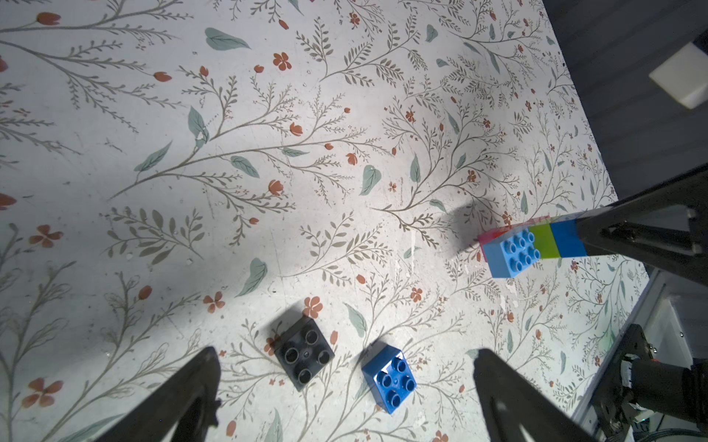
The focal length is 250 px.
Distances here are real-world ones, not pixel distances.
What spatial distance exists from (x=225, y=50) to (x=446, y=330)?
308 millimetres

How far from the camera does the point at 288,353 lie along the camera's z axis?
163mm

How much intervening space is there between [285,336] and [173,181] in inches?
4.95

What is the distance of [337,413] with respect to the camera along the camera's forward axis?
0.189m

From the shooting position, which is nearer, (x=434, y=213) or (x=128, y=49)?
(x=128, y=49)

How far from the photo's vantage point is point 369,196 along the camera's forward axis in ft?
0.777

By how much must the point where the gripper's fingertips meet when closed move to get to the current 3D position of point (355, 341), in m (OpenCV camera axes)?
(0.001, 0.043, 0.110)

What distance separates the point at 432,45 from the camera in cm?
32.2

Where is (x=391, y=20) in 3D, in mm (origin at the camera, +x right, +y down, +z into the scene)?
(44, -223, 294)

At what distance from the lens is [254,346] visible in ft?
0.564

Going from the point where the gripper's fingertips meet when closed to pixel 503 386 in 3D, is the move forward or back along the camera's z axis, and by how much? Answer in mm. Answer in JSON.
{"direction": "back", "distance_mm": 17}

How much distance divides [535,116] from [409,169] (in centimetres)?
30.6

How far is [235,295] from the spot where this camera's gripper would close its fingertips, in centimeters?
11.3

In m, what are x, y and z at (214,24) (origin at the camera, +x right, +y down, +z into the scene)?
(-0.112, -0.149, 0.199)

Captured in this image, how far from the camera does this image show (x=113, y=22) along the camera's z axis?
168mm

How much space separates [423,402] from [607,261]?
1.464 feet

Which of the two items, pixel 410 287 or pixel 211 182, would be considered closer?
pixel 211 182

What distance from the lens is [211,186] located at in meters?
0.178

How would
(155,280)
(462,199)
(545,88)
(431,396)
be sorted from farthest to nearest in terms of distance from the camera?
(545,88) → (462,199) → (431,396) → (155,280)

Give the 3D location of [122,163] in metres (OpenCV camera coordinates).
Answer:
(-0.147, -0.034, 0.157)

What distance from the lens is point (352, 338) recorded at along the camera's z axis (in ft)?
0.671

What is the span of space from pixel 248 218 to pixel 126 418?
0.135 m

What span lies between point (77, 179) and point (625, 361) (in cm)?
65.9

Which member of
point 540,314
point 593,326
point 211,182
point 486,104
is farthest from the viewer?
point 593,326

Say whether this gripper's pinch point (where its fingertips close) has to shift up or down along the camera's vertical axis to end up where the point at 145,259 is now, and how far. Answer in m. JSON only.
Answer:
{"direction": "up", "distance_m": 0.028}

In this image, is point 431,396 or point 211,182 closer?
point 211,182

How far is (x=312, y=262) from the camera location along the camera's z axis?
0.201m
